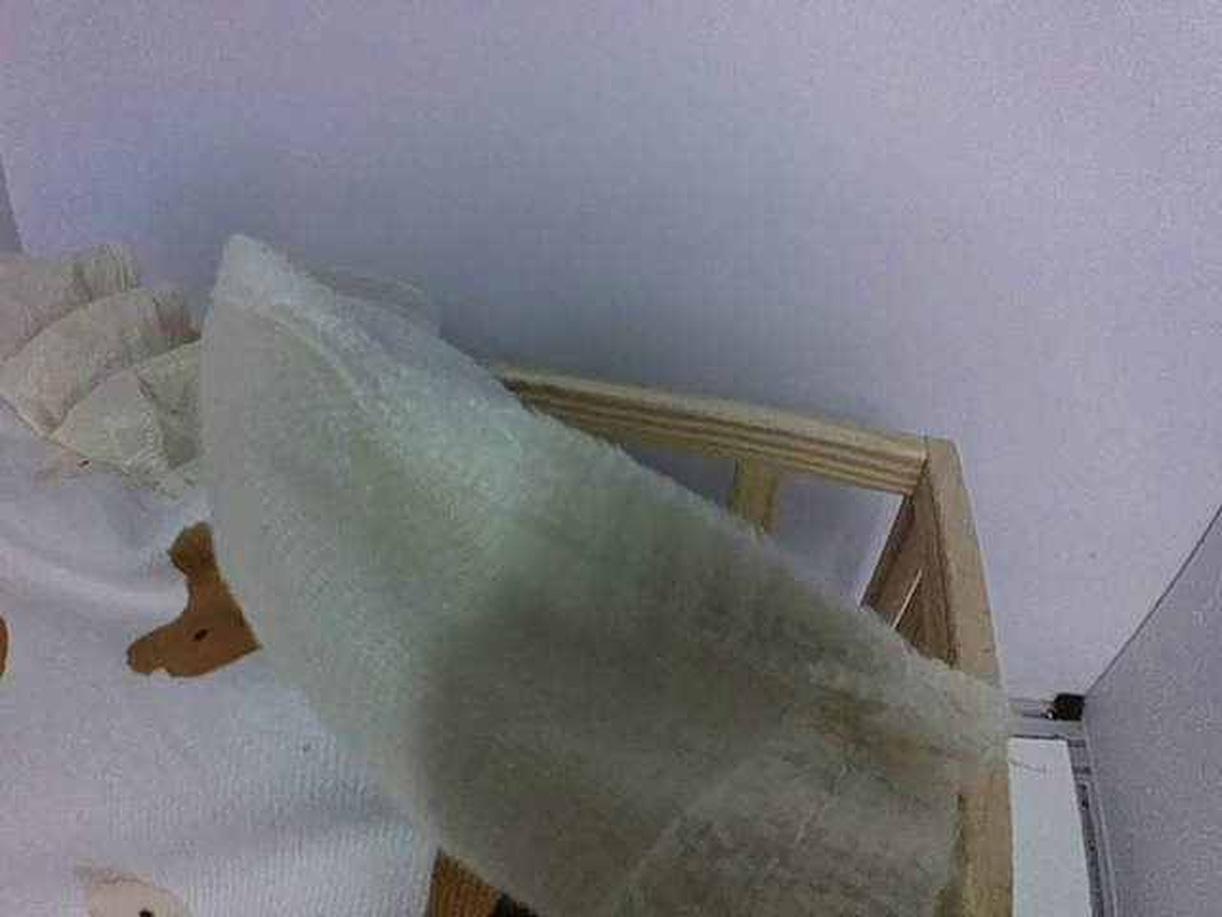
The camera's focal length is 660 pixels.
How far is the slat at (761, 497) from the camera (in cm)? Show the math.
True size ≈ 2.5 cm
Endpoints: (731, 492), (780, 501)
Size in the image = √((780 − 731)² + (501 − 492)²) = 50 px
Depth = focal length × true size ÷ size in the image = 660 × 2.5 ÷ 50 = 33.0 cm
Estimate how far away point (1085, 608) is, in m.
0.429
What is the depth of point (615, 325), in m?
0.407
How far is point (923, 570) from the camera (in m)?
0.243
